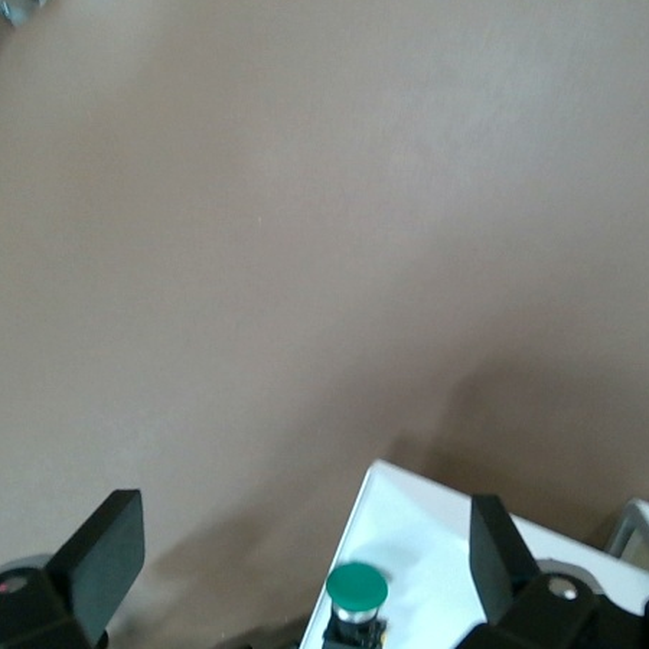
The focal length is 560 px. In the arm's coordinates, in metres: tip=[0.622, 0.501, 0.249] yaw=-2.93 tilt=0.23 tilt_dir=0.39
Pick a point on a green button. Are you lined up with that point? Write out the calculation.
Green button: pixel (355, 584)
Spot straight below the gripper: (408, 333)
Error right in the image ≈ -0.021 m
Error up in the image ≈ -0.143 m
Image right, in the arm's axes = (cos(yaw), sin(yaw)) = (cos(-2.93), sin(-2.93)) = (-0.978, -0.210)
Image up, in the arm's axes = (-sin(yaw), cos(yaw)) = (0.210, -0.978)
Move = error right × image right + error up × image up = -0.021 × (-0.978, -0.210) + (-0.143) × (0.210, -0.978) = (-0.009, 0.144) m
New position = tip + move = (0.622, 0.501) + (-0.009, 0.144) = (0.613, 0.645) m
Length of the move = √((-0.009)² + 0.144²) = 0.144 m
Lined up (within 0.02 m)? 0.144 ≥ 0.02, so no
